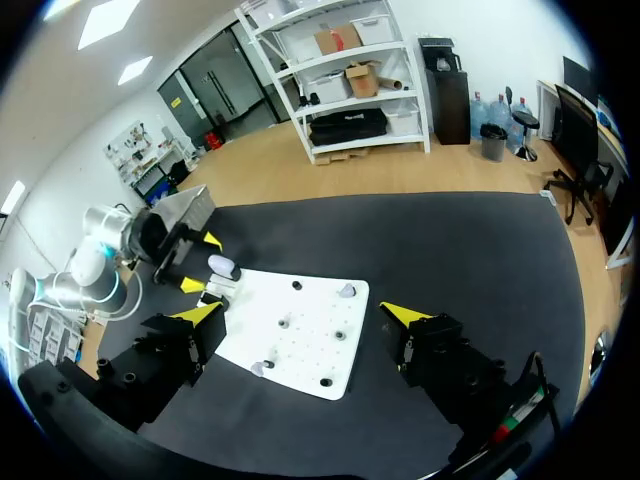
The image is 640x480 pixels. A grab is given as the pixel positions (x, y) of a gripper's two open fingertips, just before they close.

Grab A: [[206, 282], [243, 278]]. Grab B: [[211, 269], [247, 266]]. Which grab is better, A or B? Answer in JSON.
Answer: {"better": "B", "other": "slips"}

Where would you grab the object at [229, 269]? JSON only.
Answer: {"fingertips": [[222, 281], [232, 259]]}

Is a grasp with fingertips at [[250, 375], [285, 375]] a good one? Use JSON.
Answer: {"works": true}

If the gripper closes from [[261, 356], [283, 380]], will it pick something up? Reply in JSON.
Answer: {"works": false, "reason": "blocked"}

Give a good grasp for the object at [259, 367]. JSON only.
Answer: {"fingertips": [[249, 376], [286, 365]]}

